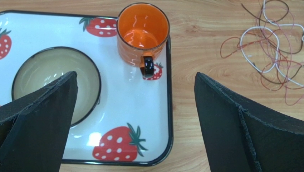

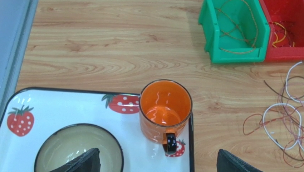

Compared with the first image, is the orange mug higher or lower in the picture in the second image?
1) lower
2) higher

1

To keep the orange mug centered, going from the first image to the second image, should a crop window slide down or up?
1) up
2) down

2

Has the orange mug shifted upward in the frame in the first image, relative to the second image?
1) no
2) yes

2

